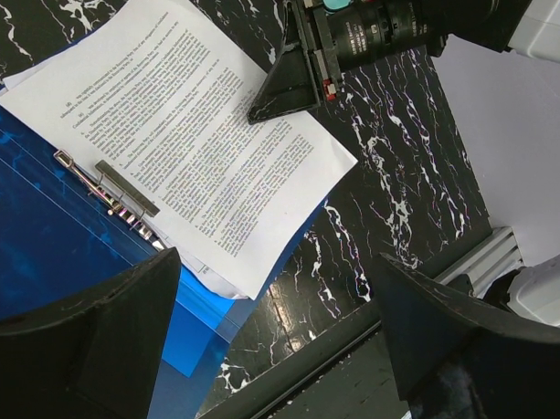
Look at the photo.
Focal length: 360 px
Operator: How far does the point at <369, 59> sit from the point at <44, 137>? I need it in centimetres. Number only.
Robot: 31.2
Operator: Quick check: how far is the point at <329, 344> from the point at <428, 257>? I need it in centimetres. Number only.
Robot: 24.2
Operator: When you look at this photo, can you tell me which of the two, the point at <441, 176> or the point at <194, 228>, is positioned farther away from the camera that took it?
Robot: point at <441, 176>
